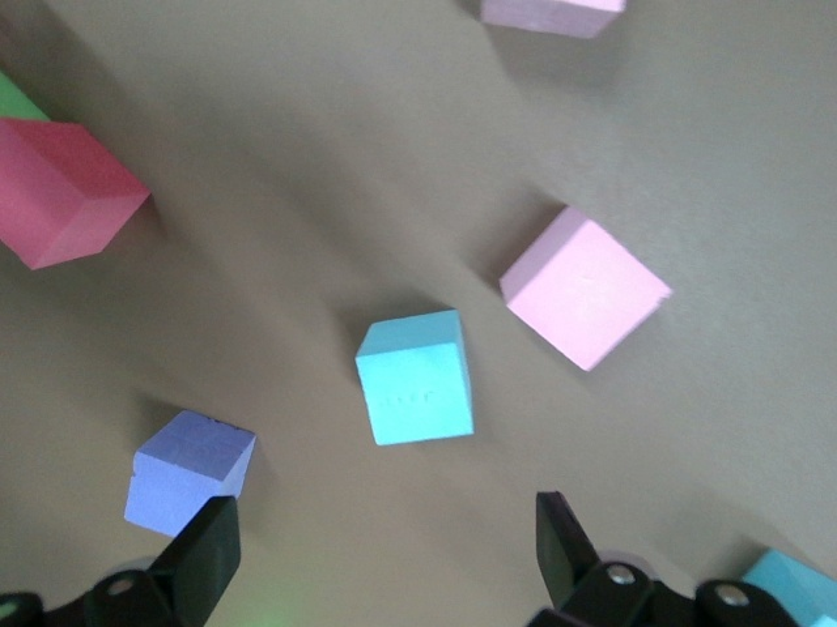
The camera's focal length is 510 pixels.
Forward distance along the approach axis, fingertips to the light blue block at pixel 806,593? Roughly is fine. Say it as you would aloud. fifteen centimetres
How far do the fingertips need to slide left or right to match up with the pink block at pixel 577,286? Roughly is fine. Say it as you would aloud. right nine centimetres
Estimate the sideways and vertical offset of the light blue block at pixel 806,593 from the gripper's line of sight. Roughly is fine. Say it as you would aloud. right twenty-seven centimetres, then down fourteen centimetres
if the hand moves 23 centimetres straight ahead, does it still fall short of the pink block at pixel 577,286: no
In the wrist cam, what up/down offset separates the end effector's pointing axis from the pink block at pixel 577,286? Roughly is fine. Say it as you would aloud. up six centimetres
